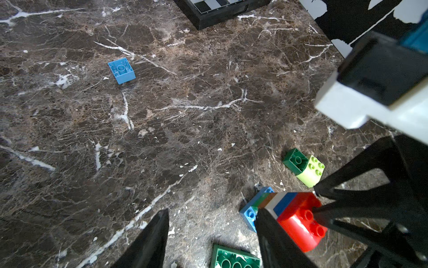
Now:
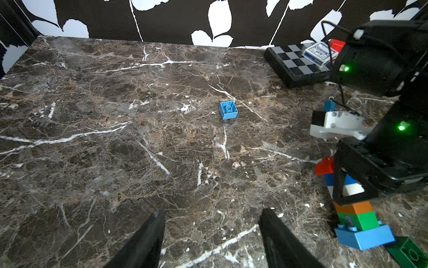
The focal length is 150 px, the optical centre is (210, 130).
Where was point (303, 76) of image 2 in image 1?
[210, 12]
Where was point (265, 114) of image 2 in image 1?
[173, 66]
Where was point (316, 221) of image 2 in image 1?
[228, 161]
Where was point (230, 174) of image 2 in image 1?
[136, 145]
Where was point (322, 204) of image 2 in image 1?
[233, 144]
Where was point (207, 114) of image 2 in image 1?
[97, 81]
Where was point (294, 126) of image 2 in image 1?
[206, 74]
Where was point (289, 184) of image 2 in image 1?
[202, 135]
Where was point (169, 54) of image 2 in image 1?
[18, 3]
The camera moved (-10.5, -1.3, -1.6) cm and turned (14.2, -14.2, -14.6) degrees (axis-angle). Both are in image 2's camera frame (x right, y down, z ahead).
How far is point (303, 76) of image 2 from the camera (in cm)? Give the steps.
Match in image 1: (210, 12)
Lens distortion: small, but non-square pixels can throw off triangulation
Depth ≈ 40.8 cm
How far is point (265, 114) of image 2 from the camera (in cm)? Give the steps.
Match in image 1: (173, 66)
Lens distortion: small, but non-square pixels can throw off triangulation
Depth ≈ 36.1 cm
